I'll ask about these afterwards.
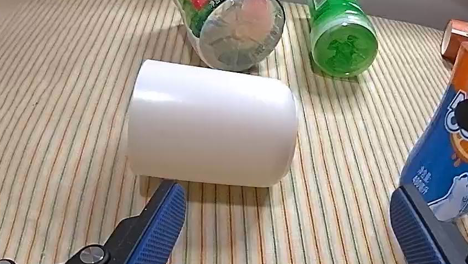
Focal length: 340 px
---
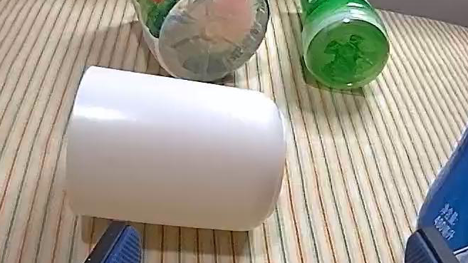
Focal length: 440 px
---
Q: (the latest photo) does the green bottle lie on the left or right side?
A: right
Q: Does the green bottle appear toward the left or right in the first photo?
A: right
